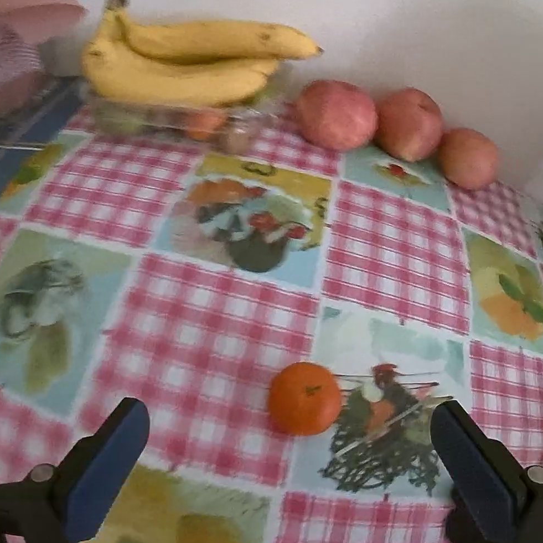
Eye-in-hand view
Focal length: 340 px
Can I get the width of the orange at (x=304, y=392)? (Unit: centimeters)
3.8 centimeters
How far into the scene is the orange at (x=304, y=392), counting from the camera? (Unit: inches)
6.3 inches
